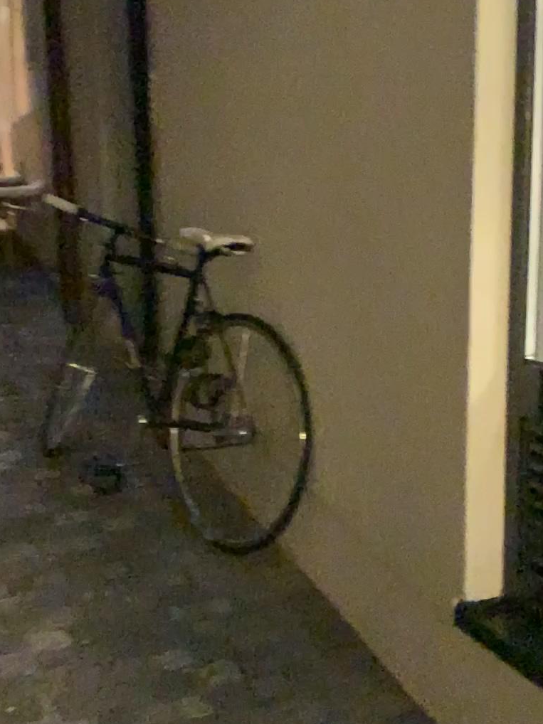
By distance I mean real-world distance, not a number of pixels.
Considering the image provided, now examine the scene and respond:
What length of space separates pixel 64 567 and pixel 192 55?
161 centimetres

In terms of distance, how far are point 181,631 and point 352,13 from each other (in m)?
1.46

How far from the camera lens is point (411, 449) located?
7.33 feet

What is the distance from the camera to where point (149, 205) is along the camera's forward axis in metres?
4.27

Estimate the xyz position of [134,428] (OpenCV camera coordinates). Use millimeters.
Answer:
(-480, 233, 3920)

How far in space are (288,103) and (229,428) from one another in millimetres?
932

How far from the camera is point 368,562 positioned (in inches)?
98.3

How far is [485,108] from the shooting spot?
1.96m

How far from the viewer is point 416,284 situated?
215cm

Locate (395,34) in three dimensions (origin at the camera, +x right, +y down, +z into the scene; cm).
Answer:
(24, -63, 219)

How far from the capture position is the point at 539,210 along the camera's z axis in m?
2.02

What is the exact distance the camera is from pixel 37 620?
9.05ft

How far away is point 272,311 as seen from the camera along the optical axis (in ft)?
9.75

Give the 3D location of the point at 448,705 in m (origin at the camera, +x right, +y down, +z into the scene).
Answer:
(0.34, 0.66, 2.18)

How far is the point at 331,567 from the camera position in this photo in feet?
8.85
